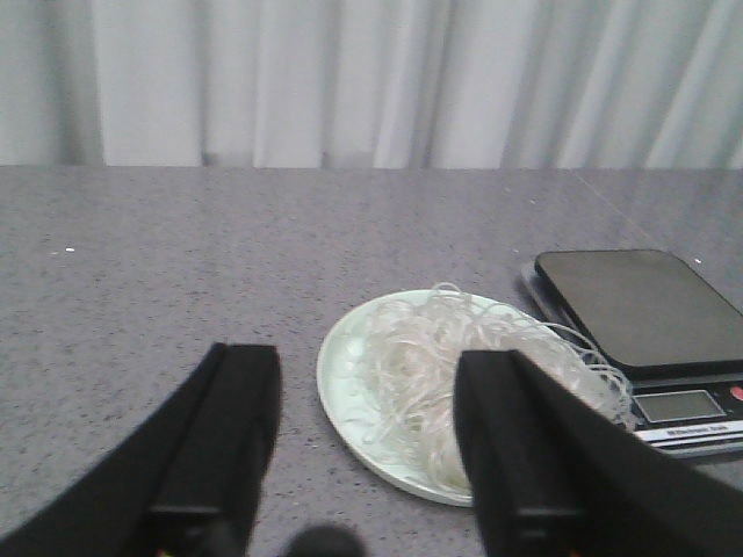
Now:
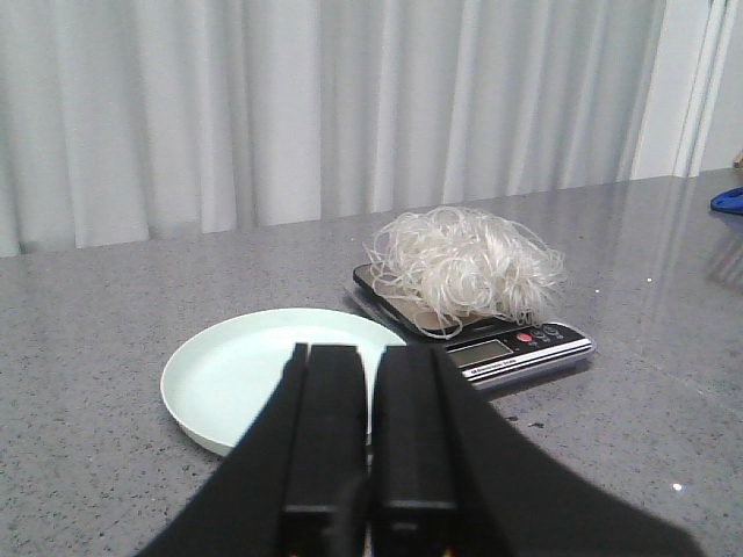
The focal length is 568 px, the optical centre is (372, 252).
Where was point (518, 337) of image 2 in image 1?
[732, 392]
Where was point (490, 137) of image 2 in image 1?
[728, 93]
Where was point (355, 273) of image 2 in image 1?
[538, 260]
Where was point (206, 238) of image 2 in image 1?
[376, 175]
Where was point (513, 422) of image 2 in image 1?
hidden
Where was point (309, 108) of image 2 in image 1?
[513, 40]
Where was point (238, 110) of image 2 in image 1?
[433, 36]
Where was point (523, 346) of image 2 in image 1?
[738, 408]
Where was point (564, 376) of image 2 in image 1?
out of view
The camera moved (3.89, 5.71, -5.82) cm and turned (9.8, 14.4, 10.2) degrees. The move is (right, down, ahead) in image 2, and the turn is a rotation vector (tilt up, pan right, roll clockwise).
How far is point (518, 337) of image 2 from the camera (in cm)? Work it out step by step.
In image 1: (732, 392)
Lens distortion: small
Without the rotation = (732, 392) rotated by (-9.8, -14.4, -10.2) degrees = (593, 426)
Disparity in y = 426 − 337 = 89 px
Pixels from centre = 426 − 252 = 174 px
Depth = (focal length × move down − pixels from centre × move ahead) ÷ disparity = (568 × 5.71 − 174 × (-5.82)) ÷ 89 = (3243.28 − (-1012.68)) ÷ 89 = 4255.96 ÷ 89 = 47.8 cm
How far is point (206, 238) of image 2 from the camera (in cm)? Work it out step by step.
In image 1: (376, 175)
Lens distortion: small
Without the rotation = (376, 175) rotated by (-9.8, -14.4, -10.2) degrees = (226, 285)
Disparity in y = 285 − 238 = 47 px
Pixels from centre = 285 − 252 = 33 px
Depth = (focal length × move down − pixels from centre × move ahead) ÷ disparity = (568 × 5.71 − 33 × (-5.82)) ÷ 47 = (3243.28 − (-192.06)) ÷ 47 = 3435.34 ÷ 47 = 73.1 cm
